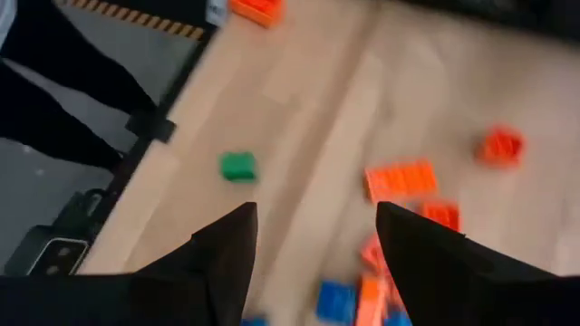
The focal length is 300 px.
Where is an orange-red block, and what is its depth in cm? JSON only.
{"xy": [265, 14], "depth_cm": 35.2}
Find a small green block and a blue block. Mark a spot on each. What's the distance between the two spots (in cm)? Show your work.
Small green block: pixel (238, 162), depth ≈ 28.3 cm
Blue block: pixel (337, 297), depth ≈ 24.8 cm
Offset in the image plane ≈ 14.5 cm
Depth offset = 28.3 − 24.8 = 3.5 cm
Total distance = √(offset in the image plane² + depth offset²) = √(14.5² + 3.5²) = 14.9 cm
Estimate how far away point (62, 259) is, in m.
0.277
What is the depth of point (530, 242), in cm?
27.2
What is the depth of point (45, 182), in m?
1.214
